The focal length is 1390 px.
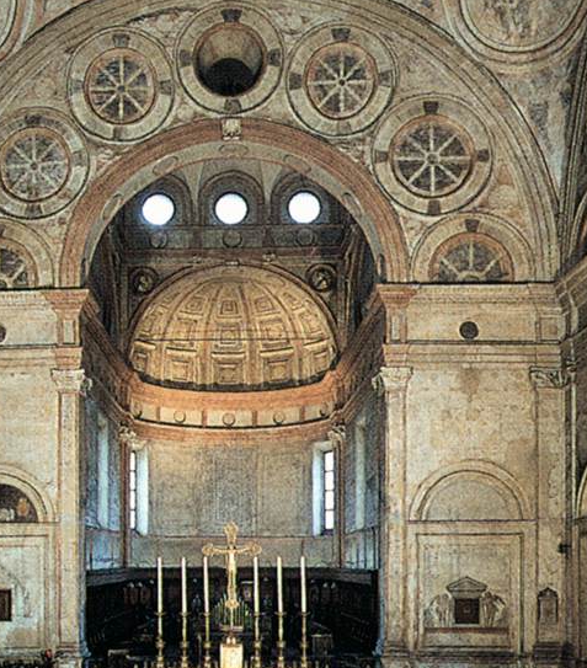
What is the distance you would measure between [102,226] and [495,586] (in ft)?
37.9

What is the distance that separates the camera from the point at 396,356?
97.7 ft

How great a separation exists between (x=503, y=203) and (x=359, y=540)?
1270cm

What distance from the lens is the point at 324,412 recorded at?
1770 inches

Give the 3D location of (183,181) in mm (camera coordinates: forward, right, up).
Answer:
(42318, -3366, 4689)

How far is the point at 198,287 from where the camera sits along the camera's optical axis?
147 ft

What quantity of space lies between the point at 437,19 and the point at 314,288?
15208 mm

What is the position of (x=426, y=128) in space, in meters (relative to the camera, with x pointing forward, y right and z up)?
(29.92, 2.88, 4.45)

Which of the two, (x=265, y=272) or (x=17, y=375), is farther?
(x=265, y=272)

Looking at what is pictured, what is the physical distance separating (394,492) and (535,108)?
8.64 metres

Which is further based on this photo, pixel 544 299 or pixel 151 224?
pixel 151 224

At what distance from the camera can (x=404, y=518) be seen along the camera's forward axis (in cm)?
2963

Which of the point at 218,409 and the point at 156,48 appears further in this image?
the point at 218,409

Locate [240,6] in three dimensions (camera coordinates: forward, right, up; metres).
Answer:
(29.57, -1.14, 7.07)

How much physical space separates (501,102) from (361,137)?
3110 millimetres

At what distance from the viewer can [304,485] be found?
4653cm

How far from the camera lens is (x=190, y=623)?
41.8m

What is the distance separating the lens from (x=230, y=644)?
2014 cm

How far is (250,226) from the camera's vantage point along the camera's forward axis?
4279cm

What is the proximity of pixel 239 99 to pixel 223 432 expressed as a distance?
1853 cm

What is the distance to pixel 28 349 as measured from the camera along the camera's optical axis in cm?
2997
